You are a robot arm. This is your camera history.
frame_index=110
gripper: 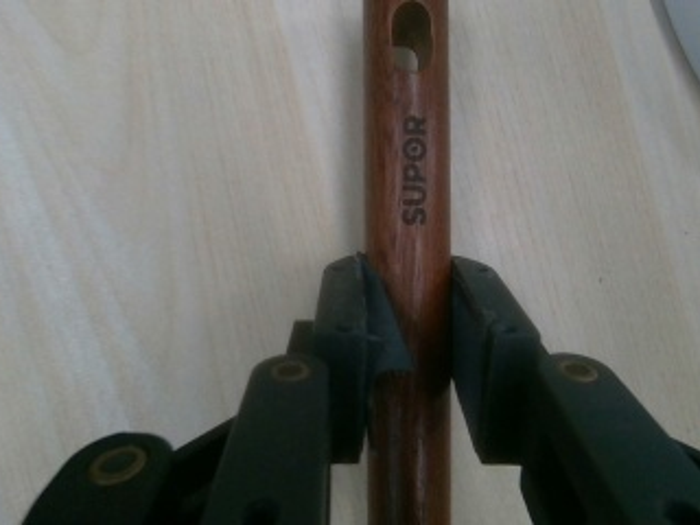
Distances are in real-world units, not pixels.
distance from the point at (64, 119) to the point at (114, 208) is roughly 2.5 cm
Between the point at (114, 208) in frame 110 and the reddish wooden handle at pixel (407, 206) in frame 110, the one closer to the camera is the reddish wooden handle at pixel (407, 206) in frame 110.
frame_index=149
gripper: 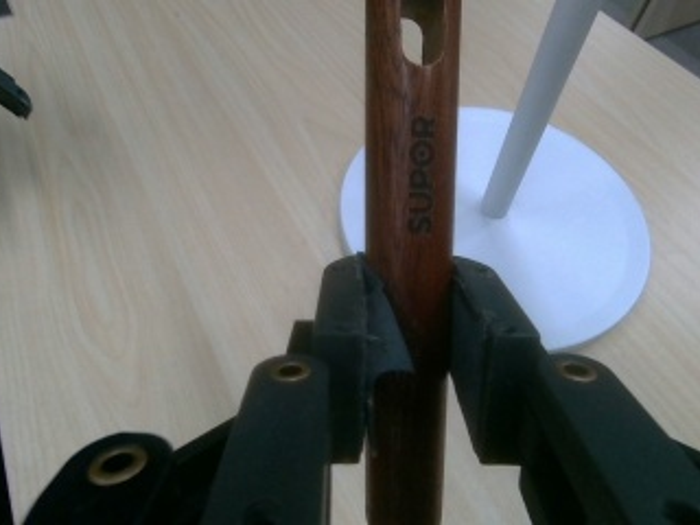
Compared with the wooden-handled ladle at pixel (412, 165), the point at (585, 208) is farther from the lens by 24.1 cm.
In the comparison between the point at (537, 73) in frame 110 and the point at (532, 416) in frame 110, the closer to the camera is the point at (532, 416) in frame 110.
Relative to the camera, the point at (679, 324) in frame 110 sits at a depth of 12.1 cm.
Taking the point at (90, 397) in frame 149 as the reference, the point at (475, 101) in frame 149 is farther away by 14.5 cm.
